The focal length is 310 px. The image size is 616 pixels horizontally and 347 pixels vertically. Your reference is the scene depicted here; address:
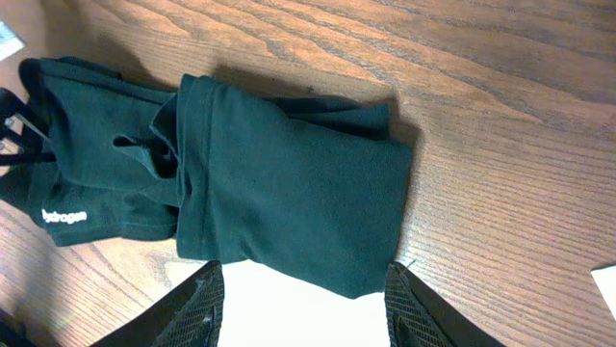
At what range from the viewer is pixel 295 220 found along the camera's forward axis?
0.237 metres

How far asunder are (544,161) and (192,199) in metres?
0.258

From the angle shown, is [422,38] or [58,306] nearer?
[422,38]

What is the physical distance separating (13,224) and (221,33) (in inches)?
13.65

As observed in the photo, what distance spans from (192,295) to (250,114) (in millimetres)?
181

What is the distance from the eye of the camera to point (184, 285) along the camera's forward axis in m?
0.074

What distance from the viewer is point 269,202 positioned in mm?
240

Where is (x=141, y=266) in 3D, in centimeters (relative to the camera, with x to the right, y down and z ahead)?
(-16.6, 9.5, 31.4)

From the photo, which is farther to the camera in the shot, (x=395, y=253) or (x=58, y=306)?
(x=58, y=306)

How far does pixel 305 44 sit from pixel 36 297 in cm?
42.0

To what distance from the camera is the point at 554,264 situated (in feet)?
0.673

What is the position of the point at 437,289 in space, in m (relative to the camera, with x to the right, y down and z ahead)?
(0.097, 0.086, 0.228)

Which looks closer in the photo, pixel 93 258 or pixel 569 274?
pixel 569 274

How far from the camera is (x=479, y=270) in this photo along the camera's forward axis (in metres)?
0.219

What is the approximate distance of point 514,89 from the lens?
208 mm

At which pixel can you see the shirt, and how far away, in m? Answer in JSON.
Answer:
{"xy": [288, 183], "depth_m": 0.234}

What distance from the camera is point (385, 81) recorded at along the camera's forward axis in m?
0.233

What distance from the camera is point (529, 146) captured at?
20.7cm
